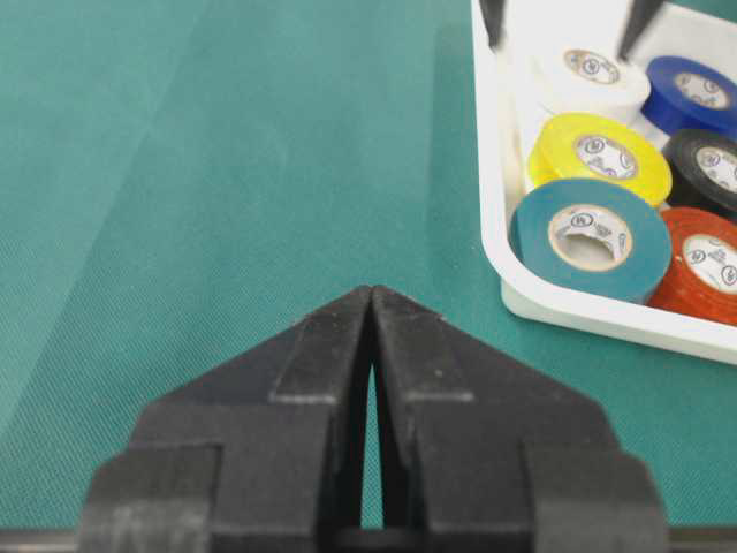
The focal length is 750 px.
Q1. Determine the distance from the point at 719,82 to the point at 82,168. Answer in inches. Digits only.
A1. 14

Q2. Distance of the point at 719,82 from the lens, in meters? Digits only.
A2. 0.43

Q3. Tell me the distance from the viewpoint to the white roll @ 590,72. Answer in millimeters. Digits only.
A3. 420

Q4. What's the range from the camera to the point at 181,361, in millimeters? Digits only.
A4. 266

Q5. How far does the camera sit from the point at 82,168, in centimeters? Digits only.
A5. 32

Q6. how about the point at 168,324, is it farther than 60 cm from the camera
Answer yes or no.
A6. no

